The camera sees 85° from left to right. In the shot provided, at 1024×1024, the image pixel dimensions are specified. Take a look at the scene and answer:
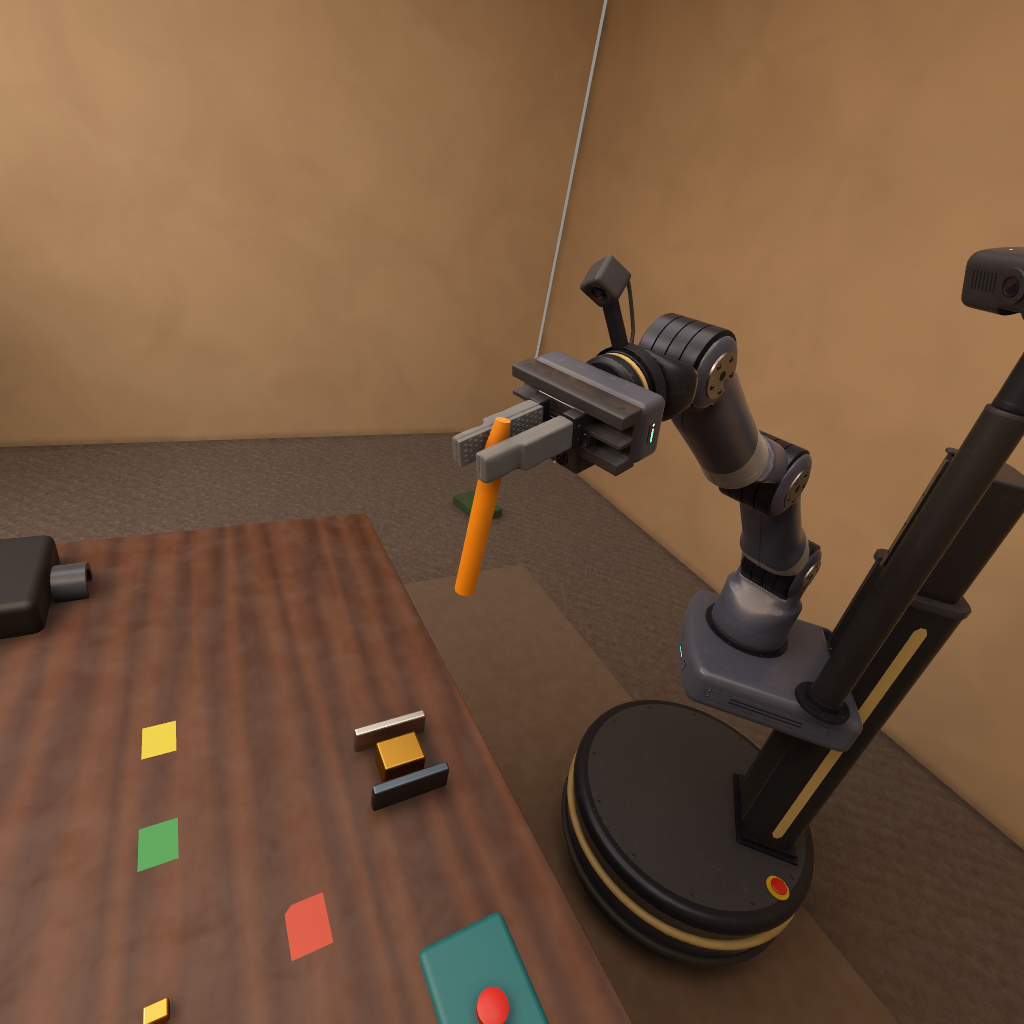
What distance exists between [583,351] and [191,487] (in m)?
2.225

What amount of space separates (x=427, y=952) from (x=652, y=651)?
1.772m

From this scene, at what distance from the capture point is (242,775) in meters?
0.632

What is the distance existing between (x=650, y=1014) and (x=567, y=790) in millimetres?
450

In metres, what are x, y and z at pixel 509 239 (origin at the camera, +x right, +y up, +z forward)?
(-0.015, 1.591, 3.230)

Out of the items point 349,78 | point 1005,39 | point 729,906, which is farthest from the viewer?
point 349,78

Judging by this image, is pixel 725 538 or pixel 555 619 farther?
pixel 725 538

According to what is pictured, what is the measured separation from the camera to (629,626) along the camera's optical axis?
227.3 centimetres

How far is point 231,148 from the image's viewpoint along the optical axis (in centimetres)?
244.7

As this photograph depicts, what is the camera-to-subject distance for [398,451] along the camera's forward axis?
332.7cm

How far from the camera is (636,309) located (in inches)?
113.56

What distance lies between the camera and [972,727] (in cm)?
176.0

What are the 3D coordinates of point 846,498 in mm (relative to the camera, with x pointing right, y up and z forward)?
(1230, 50, 2035)

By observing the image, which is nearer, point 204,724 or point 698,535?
point 204,724

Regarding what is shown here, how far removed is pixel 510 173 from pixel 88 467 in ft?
8.587

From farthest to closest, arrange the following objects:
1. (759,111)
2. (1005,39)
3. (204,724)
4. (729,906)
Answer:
(759,111) → (1005,39) → (729,906) → (204,724)

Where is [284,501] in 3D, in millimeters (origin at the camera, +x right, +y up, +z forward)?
(-1083, 50, 2635)

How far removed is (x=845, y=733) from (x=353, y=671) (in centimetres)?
83.3

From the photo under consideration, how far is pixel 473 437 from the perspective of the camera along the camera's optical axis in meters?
0.366

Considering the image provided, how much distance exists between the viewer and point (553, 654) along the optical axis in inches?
80.44

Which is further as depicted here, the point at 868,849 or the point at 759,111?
the point at 759,111

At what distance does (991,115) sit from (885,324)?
1.917ft

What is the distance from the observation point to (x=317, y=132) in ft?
8.396
